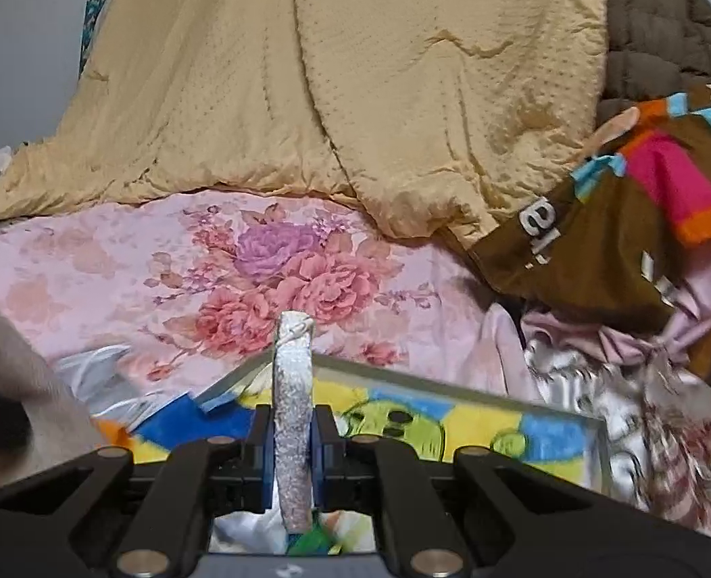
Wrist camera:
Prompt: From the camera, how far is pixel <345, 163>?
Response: 82.2 cm

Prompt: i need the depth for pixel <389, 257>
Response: 74.4 cm

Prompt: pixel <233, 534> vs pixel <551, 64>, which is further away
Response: pixel <551, 64>

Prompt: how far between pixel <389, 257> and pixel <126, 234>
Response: 39.9 cm

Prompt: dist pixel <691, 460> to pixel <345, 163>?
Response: 67.6 cm

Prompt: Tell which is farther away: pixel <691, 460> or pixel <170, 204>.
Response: pixel <170, 204>

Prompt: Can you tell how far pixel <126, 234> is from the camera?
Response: 70.2 cm

